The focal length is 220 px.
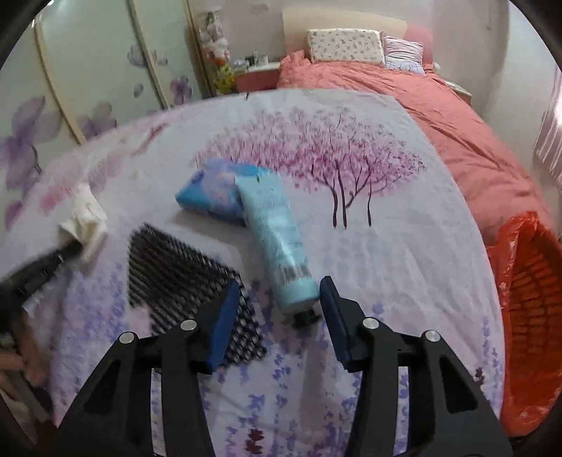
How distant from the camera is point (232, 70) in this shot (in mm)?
1599

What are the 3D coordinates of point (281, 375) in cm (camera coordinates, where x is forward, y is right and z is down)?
(10.3, 0.0, 8.3)

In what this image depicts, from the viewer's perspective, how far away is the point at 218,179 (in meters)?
0.17

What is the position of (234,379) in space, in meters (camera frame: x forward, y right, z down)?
(0.103, -0.027, 0.088)

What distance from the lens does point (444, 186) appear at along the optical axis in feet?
0.56

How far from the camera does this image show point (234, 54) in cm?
159.4

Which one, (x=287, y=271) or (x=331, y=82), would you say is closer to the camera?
(x=287, y=271)

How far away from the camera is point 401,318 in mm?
112

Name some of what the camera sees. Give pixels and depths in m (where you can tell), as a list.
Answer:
- blue tube (281, 243): 0.125 m
- red-lined basket (527, 316)

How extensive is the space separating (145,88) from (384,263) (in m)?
1.70

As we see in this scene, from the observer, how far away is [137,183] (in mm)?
221

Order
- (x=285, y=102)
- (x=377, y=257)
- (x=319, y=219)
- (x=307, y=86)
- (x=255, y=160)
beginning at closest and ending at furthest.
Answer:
1. (x=377, y=257)
2. (x=319, y=219)
3. (x=255, y=160)
4. (x=285, y=102)
5. (x=307, y=86)

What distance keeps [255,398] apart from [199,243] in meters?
0.12

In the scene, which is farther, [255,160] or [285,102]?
[285,102]

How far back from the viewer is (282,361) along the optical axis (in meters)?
0.11

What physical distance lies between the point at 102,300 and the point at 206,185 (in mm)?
142

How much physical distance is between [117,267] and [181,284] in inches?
3.11

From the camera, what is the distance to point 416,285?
12.2 cm
